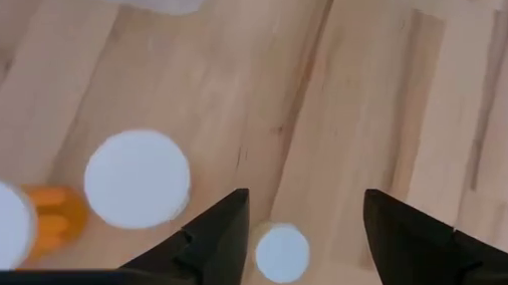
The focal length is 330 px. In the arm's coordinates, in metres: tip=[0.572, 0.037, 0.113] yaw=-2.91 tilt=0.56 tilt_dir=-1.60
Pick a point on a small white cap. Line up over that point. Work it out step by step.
Small white cap: at (282, 254)
Going straight down, the gripper lands at: (269, 204)
Offset right in the picture ≈ -0.002 m
Offset up in the picture ≈ -0.024 m
Picture right, in the arm's axes = (cos(yaw), sin(yaw)) = (cos(-2.91), sin(-2.91)) = (-0.973, -0.230)
Picture up, in the arm's axes = (-sin(yaw), cos(yaw)) = (0.230, -0.973)
Move = offset right × picture right + offset up × picture up = -0.002 × (-0.973, -0.230) + (-0.024) × (0.230, -0.973) = (-0.004, 0.024) m
Goal = tip + move = (0.572, 0.037) + (-0.004, 0.024) = (0.568, 0.061) m
Length of the move = √((-0.004)² + 0.024²) = 0.024 m
Lined up already (within 0.02 m)? 0.024 ≥ 0.02, so no
